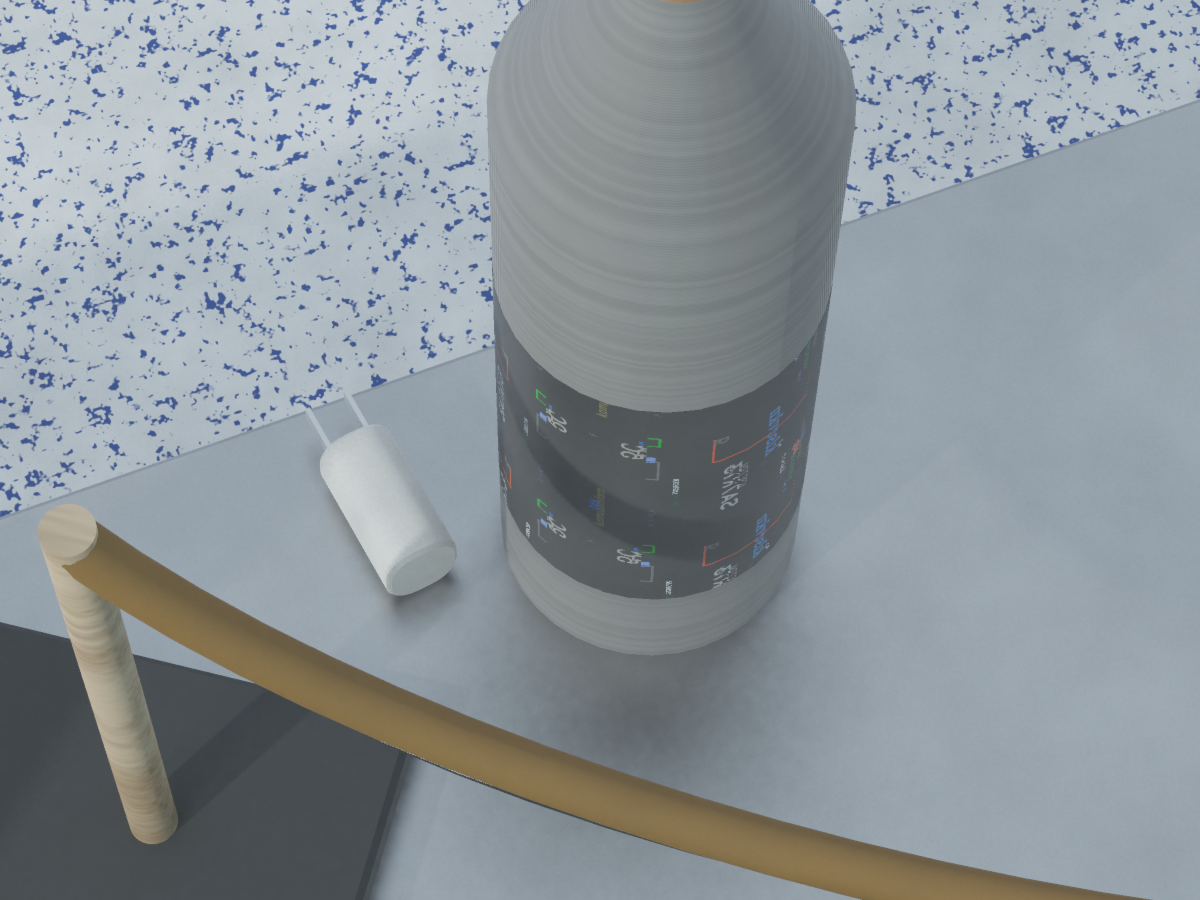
(1) Distance of the charger located at [385, 505] from the lens? Answer in a sentence.
Solution: The camera is 1000mm from the charger located at [385, 505].
(2) What distance is the point at [694, 435] from the camera at? Answer in a sentence.
Solution: It's about 882mm away.
(3) Give the depth of the point at [528, 293] relative to the camera. Tell me briefly.
Solution: Close to 847mm.
(4) How far off is the point at [528, 293] from the charger located at [385, 505]? Answer in a sentence.
Solution: It's about 168mm.
(5) Which is nearer to us in this shot, the point at [130, 837] or the point at [496, 19]? Answer in a sentence.
Solution: That's the point at [130, 837].
(6) Is the point at [355, 229] less than 3000mm away from where the picture was taken? True or false?
Solution: True.
